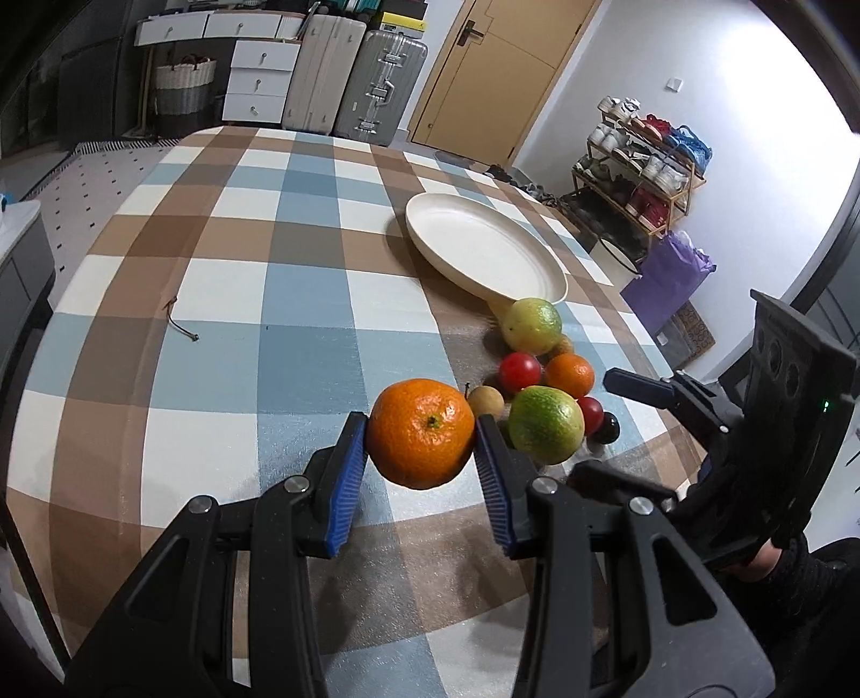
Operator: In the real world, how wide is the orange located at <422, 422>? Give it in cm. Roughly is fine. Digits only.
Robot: 4
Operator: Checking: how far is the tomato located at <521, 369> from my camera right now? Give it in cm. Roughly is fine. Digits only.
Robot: 27
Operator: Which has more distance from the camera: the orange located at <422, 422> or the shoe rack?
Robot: shoe rack
